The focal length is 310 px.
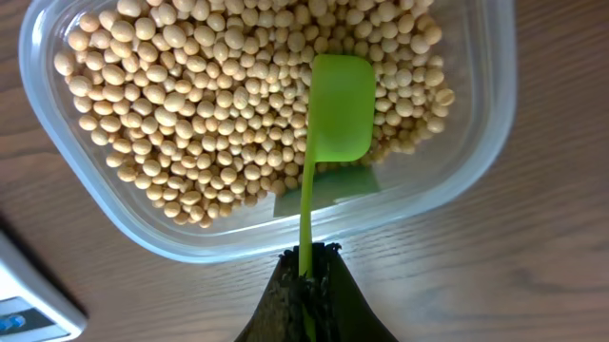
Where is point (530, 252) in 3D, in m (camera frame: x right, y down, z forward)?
(0.159, 0.058, 0.212)

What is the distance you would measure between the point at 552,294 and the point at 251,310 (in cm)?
23.0

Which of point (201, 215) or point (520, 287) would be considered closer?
point (201, 215)

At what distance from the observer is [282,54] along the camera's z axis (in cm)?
11.8

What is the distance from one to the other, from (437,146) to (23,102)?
23.3cm

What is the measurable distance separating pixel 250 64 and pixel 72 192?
6.94 inches

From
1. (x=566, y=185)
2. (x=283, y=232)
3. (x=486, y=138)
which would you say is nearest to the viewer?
(x=486, y=138)

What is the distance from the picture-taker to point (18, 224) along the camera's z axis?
0.740 ft

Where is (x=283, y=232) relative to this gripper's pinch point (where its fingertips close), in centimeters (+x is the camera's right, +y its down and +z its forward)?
(-0.8, -0.8, 3.6)

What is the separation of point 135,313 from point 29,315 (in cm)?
7.4

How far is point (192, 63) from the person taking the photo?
0.381ft

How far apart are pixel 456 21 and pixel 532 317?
9.78 inches

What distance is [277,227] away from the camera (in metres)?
0.132

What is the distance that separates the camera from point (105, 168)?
0.123 m

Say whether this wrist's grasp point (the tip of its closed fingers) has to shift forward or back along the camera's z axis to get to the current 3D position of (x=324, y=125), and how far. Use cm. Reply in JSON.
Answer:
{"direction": "forward", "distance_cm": 2.2}

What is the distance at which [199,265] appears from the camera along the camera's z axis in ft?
0.766

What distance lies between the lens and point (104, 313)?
26.3cm

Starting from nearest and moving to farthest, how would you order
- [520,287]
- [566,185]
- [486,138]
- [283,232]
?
[486,138] → [283,232] → [566,185] → [520,287]

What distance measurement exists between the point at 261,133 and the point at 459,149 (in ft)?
0.256

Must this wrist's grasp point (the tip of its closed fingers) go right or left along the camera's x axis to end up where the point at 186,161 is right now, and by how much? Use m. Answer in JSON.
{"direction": "left", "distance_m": 0.048}

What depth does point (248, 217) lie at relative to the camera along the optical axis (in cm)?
13.9

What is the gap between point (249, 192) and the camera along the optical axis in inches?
5.60

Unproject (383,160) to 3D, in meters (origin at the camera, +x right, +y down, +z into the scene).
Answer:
(0.036, -0.004, 0.137)

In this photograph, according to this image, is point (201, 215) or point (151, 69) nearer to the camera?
point (151, 69)

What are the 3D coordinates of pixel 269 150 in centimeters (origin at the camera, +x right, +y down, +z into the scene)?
(-1.4, -0.8, 13.6)

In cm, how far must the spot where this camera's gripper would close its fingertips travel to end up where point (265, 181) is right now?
5.7

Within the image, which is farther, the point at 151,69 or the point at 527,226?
the point at 527,226
